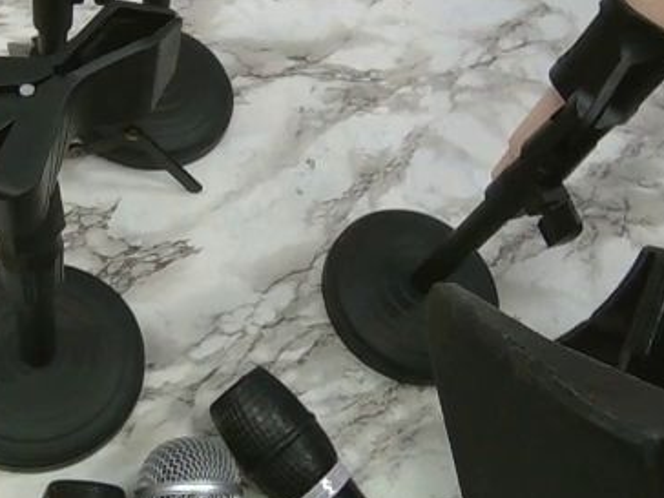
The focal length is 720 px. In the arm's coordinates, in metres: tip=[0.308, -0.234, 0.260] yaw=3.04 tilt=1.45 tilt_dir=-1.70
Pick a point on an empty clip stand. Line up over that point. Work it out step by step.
Empty clip stand: pixel (41, 119)
Where the gripper would land: (122, 496)
Gap right in the image ~ -0.043 m
Gap up in the image ~ 0.057 m
Image right, in the arm's axes = (cos(yaw), sin(yaw)) = (cos(3.04), sin(3.04)) = (-0.995, 0.101)
Image up, in the arm's axes = (-sin(yaw), cos(yaw)) = (-0.101, -0.995)
Move = gap right * image right + gap up * image up = -0.043 * (-0.995, 0.101) + 0.057 * (-0.101, -0.995) = (0.037, -0.061) m
New position = tip + move = (0.308, -0.234) + (0.037, -0.061) = (0.345, -0.295) m
Length of the move = sqrt(0.037**2 + (-0.061)**2) = 0.071 m
Lined up already (within 0.02 m)? 0.071 >= 0.02, so no
